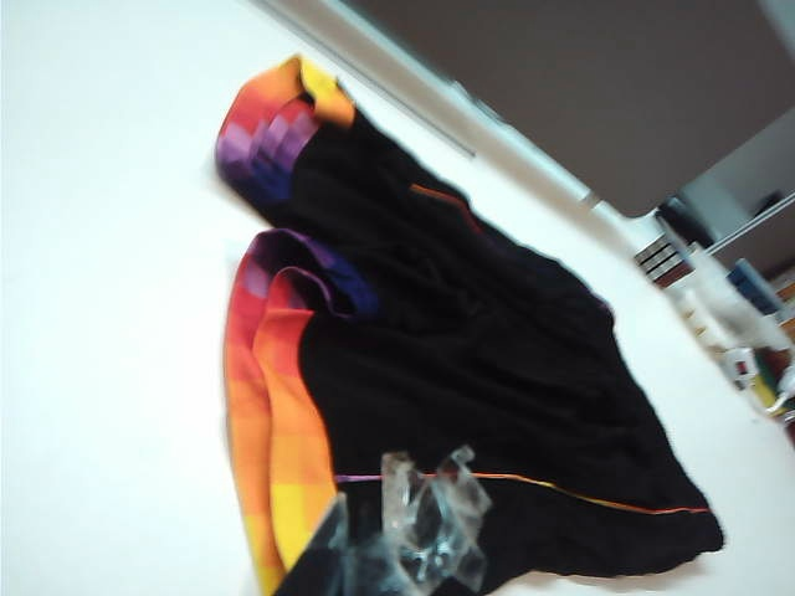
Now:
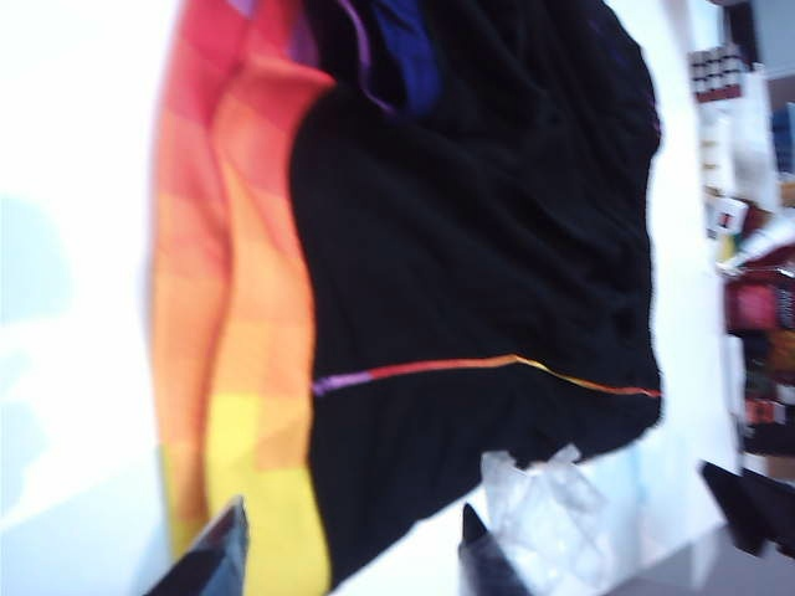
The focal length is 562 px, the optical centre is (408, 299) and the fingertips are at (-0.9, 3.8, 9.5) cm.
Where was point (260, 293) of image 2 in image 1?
[290, 423]
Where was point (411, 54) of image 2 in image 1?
[354, 288]
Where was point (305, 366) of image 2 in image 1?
[328, 467]
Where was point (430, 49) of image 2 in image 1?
[366, 284]
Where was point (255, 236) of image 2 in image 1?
[282, 393]
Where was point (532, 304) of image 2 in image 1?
[519, 435]
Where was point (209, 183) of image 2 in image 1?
[254, 371]
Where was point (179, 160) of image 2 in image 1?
[236, 364]
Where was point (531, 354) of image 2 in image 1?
[535, 474]
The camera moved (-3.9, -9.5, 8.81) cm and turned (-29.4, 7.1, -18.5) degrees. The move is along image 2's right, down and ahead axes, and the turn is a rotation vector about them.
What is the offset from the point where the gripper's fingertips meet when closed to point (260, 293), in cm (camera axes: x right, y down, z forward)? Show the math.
Same point in image 1: (290, 423)
Lens distortion: small
Corrected for the turn = (290, 423) rotated by (29.4, -7.1, 18.5) degrees = (221, 71)
Disparity in y = 71 - 293 = -222 px
Pixels from centre = 71 - 299 = -228 px
Depth = (focal length × move down - pixels from centre × move ahead) / disparity = (562 × (-9.5) - (-228) × 8.81) / (-222) = (-5339 - (-2008.68)) / (-222) = -3330.32 / (-222) = 15.0 cm
Right of the camera = (x - centre x) × depth / focal length = (260 - 408) × 15.0 / 562 = -4.0 cm
Down from the camera = (y - centre y) × depth / focal length = (293 - 299) × 15.0 / 562 = -0.2 cm
From the fingertips = (right, down, depth) - fingertips = (-4.0, -0.2, 15.0) - (-0.9, 3.8, 9.5) = (-3.1, -4.0, 5.5) cm
Is that point where the fingertips would close? no
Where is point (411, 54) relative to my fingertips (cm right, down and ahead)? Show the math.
Same point in image 1: (354, 288)
Lens distortion: small
Corrected for the turn = (354, 288) rotated by (29.4, -7.1, 18.5) degrees = (327, -65)
Disparity in y = -65 - 54 = -119 px
Pixels from centre = -65 - 299 = -364 px
Depth = (focal length × move down - pixels from centre × move ahead) / disparity = (562 × (-9.5) - (-364) × 8.81) / (-119) = (-5339 - (-3206.84)) / (-119) = -2132.16 / (-119) = 17.9 cm
Right of the camera = (x - centre x) × depth / focal length = (411 - 408) × 17.9 / 562 = 0.1 cm
Down from the camera = (y - centre y) × depth / focal length = (54 - 299) × 17.9 / 562 = -7.8 cm
From the fingertips = (right, down, depth) - fingertips = (0.1, -7.8, 17.9) - (-0.9, 3.8, 9.5) = (1.0, -11.6, 8.4) cm
Is that point where the fingertips would close? no
